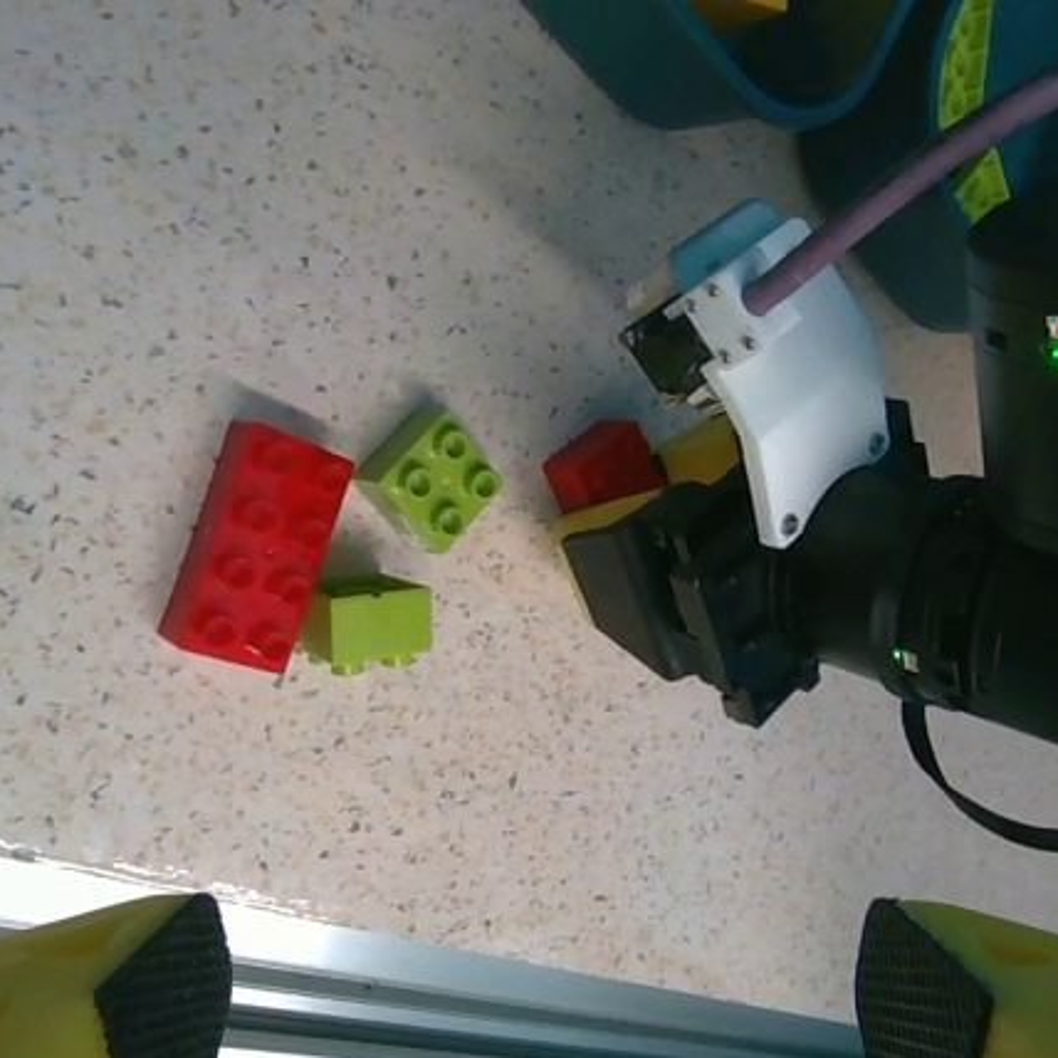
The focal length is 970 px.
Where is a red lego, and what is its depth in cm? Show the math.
Location: (273, 500)
Edge pixels: (220, 659), (295, 439)
Apparent span = sqrt((295 - 220)**2 + (659 - 439)**2) = 232 px
True span ~ 6.2 cm
Depth = focal length * true span / apparent span = 970 * 6.2 / 232 = 25.9 cm
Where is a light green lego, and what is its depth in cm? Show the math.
Location: (433, 480)
Edge pixels: (391, 438), (475, 518)
Apparent span = sqrt((475 - 391)**2 + (518 - 438)**2) = 116 px
True span ~ 3.5 cm
Depth = focal length * true span / apparent span = 970 * 3.5 / 116 = 29.3 cm
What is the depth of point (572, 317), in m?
0.331
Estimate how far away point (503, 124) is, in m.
0.302
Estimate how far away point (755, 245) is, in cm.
22.4
